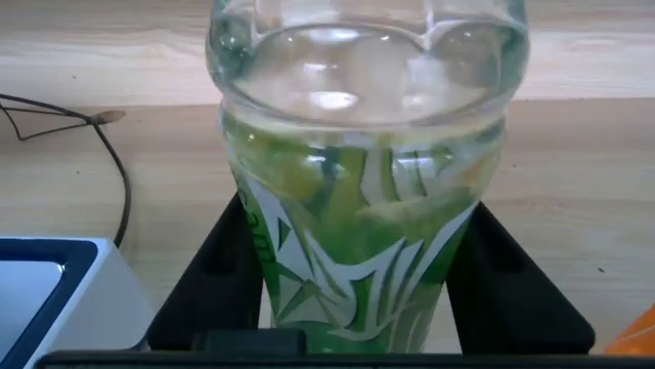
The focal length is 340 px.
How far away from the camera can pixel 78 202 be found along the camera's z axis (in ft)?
0.906

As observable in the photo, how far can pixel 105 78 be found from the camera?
422 mm

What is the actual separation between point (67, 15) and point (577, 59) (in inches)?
23.32

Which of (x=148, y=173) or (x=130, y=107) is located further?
(x=130, y=107)

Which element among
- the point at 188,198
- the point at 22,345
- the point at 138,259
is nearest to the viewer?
the point at 22,345

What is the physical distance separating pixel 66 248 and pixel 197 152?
191 mm

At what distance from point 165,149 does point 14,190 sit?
0.427 ft

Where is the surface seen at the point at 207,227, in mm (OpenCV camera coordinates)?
(-89, 32, 248)

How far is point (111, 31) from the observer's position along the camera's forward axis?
38.5 centimetres

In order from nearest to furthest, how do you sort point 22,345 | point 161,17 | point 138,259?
point 22,345
point 138,259
point 161,17

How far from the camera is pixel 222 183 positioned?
28.8 cm

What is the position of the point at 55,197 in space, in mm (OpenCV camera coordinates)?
(-235, 12, 284)

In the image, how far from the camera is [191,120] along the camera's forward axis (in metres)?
0.392

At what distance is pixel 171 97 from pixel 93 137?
0.104 meters

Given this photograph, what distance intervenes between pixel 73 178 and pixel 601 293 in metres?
0.421

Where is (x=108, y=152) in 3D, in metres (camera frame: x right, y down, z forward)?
(-0.227, -0.033, 0.343)

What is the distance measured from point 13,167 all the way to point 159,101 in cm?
16.7

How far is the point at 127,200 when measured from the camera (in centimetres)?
27.4

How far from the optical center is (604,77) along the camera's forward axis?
389mm

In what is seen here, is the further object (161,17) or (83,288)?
(161,17)

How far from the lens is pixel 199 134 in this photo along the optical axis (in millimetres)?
361

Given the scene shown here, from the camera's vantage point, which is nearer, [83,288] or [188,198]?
[83,288]

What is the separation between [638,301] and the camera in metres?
0.192
